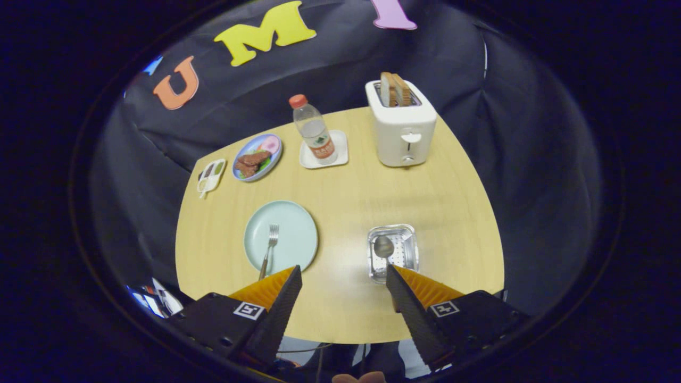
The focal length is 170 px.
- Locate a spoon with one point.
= <384, 247>
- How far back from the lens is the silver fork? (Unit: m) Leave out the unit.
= 0.365
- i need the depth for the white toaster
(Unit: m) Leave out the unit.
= 0.287
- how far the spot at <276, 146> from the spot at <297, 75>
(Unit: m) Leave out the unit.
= 0.331
